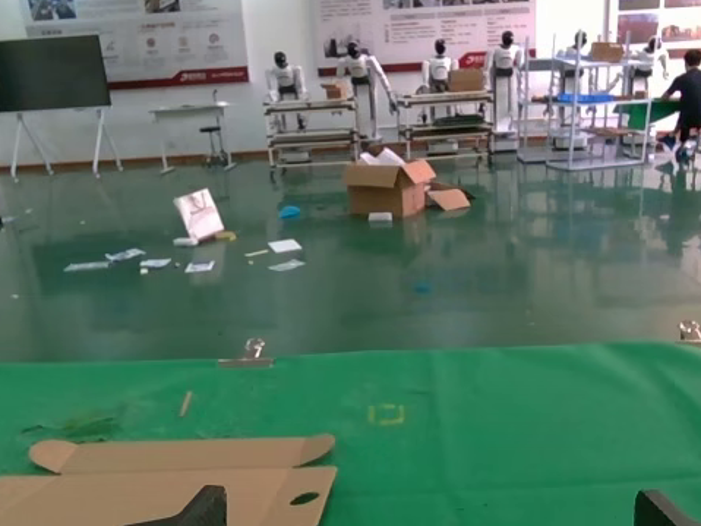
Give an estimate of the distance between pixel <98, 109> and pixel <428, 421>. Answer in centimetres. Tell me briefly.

The distance separating pixel <98, 109> and pixel <428, 421> is roughly 690 cm.

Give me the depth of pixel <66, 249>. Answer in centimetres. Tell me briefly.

The depth of pixel <66, 249> is 427 cm.

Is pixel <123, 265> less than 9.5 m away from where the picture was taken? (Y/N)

Y

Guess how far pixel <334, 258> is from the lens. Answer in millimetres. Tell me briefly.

The camera is separated from pixel <334, 258> by 3818 mm.

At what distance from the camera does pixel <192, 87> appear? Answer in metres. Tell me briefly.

Pixel <192, 87> sits 6.69 m from the camera.

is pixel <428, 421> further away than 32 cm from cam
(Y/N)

Y

